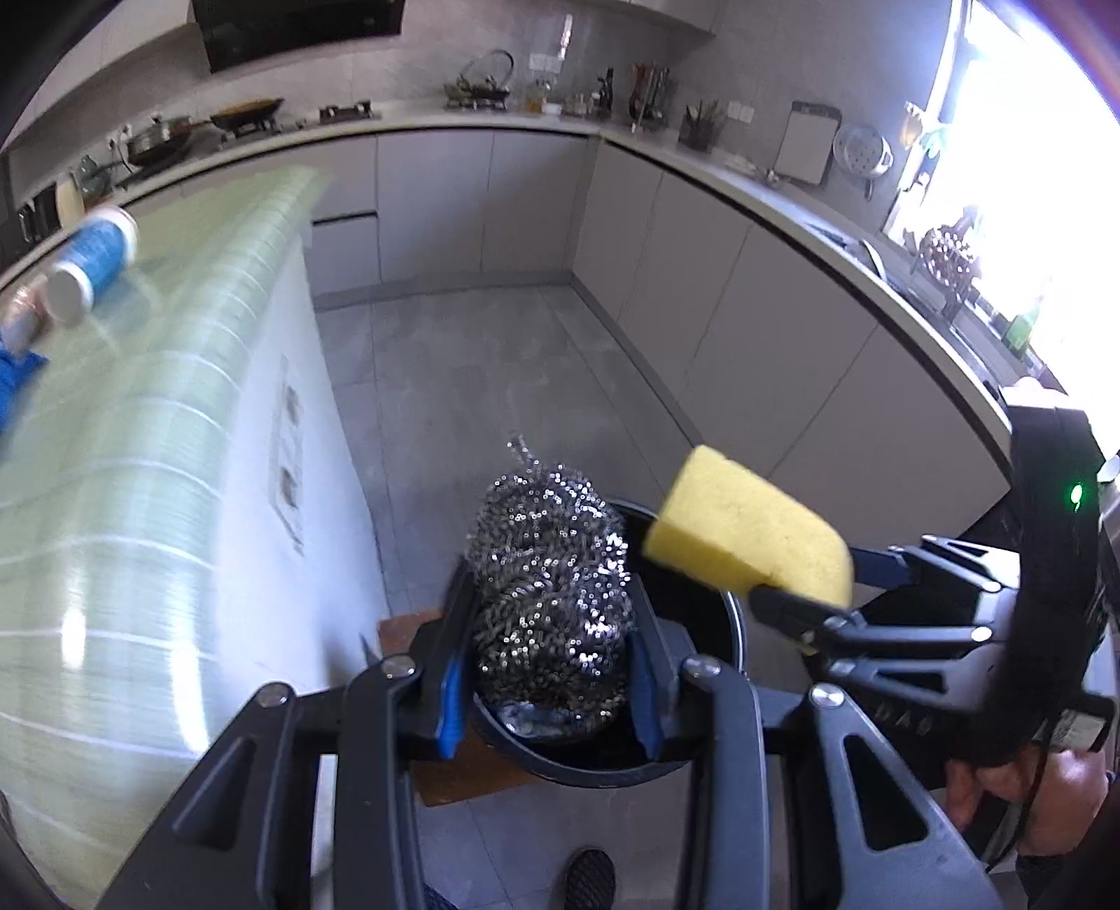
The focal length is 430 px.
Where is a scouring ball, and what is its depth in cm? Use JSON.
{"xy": [550, 596], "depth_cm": 9.8}
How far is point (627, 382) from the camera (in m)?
1.54
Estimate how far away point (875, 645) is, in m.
0.10
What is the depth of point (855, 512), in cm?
79.8
